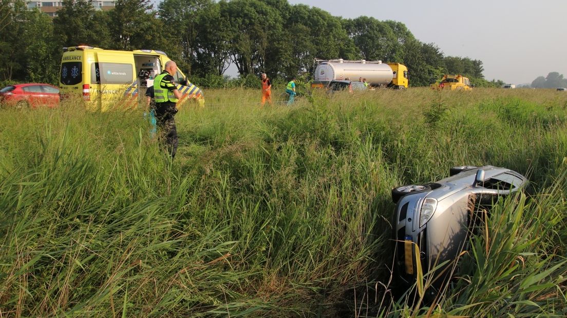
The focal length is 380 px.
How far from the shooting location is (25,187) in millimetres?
2768

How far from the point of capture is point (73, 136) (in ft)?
13.2

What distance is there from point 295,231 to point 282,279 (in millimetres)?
447

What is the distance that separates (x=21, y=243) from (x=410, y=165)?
14.5ft

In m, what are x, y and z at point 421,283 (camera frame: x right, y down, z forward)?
(0.87, 0.79, 2.37)

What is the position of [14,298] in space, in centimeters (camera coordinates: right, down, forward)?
(-163, 84, 229)

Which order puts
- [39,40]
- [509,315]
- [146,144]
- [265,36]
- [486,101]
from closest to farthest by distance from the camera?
[509,315]
[146,144]
[486,101]
[39,40]
[265,36]

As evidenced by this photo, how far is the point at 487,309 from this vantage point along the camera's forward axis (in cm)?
243

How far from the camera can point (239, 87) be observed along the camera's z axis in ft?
37.1

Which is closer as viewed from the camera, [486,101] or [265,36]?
[486,101]

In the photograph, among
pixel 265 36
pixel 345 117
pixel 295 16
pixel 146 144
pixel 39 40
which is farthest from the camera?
pixel 295 16

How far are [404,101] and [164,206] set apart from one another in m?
5.46

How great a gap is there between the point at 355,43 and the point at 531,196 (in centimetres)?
6211

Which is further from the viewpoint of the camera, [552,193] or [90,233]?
[552,193]

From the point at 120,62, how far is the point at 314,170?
391 inches

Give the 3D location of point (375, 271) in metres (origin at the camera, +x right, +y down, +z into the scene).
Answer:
(0.90, 1.09, 3.68)

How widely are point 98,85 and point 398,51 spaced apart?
2387 inches

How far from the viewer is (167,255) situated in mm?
3107

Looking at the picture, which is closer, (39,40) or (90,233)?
(90,233)

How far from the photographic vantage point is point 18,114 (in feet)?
17.0

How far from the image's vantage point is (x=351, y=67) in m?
28.7

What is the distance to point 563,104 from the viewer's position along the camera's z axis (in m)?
10.1

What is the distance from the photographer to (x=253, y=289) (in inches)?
128
